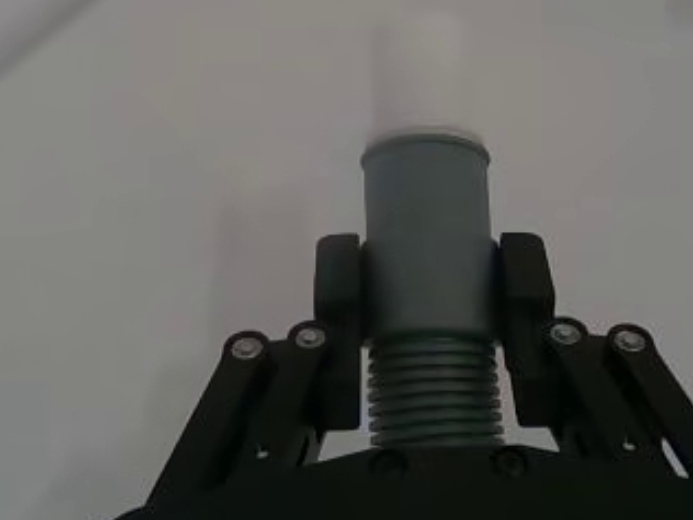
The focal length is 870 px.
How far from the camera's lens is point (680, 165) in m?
0.25

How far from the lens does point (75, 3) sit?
0.33 metres

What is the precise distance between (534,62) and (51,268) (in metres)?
0.17

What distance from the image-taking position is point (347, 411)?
0.15 metres

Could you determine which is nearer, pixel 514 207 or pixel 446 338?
pixel 446 338

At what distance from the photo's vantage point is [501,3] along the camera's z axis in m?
0.28

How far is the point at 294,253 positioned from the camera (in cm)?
26.5

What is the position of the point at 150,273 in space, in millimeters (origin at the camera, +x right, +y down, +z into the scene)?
(-60, 4, 273)

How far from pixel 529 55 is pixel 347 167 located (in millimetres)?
70

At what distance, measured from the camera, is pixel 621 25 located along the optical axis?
0.27 metres

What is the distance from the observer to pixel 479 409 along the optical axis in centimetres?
14.7

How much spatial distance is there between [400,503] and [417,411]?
0.04 metres

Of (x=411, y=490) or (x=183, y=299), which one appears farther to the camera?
(x=183, y=299)

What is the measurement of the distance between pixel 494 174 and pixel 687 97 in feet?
0.21

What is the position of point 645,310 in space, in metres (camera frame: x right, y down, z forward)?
(0.081, 0.014, 0.233)

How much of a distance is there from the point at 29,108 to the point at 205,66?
6.6cm

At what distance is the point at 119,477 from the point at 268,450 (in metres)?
0.14

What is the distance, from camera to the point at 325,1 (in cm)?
30.3

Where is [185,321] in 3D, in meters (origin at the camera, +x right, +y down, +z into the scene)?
(-0.047, 0.018, 0.263)

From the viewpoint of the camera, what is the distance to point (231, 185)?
0.28 meters

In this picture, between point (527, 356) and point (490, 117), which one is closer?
point (527, 356)
